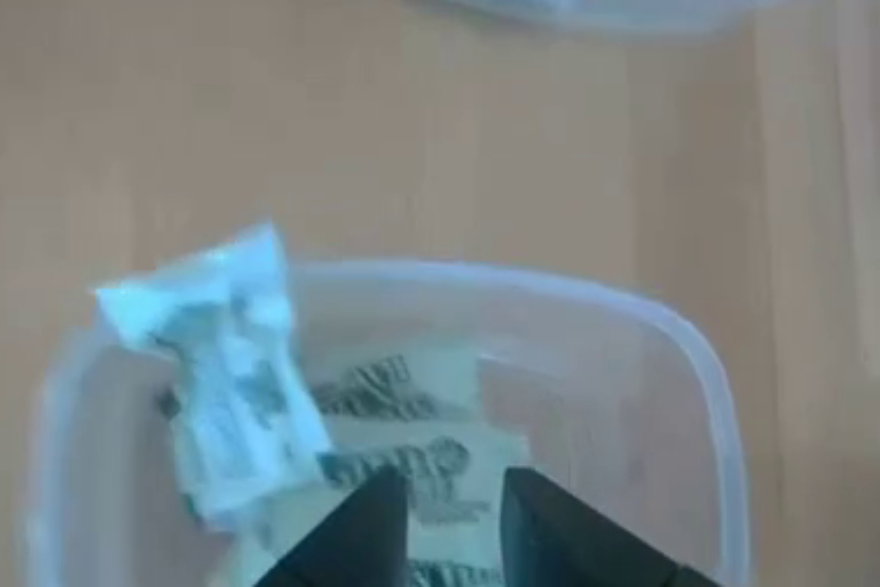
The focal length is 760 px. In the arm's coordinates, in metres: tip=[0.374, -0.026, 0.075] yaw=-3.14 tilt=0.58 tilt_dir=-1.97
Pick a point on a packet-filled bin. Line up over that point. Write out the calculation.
Packet-filled bin: at (692, 476)
Spot straight below the gripper: (337, 518)
Gap right in the image: about 0.104 m
Gap up in the image: about 0.013 m
Image right, in the arm's axes = (cos(yaw), sin(yaw)) = (cos(-3.14), sin(-3.14)) = (-1.000, -0.002)
Image up, in the arm's axes = (-sin(yaw), cos(yaw)) = (0.002, -1.000)
Move = gap right * image right + gap up * image up = 0.104 * (-1.000, -0.002) + 0.013 * (0.002, -1.000) = (-0.104, -0.013) m
Goal = tip + move = (0.374, -0.026) + (-0.104, -0.013) = (0.270, -0.039) m
Distance to move = sqrt((-0.104)^2 + (-0.013)^2) = 0.105 m
Already lined up (within 0.02 m)? 0.105 >= 0.02, so no
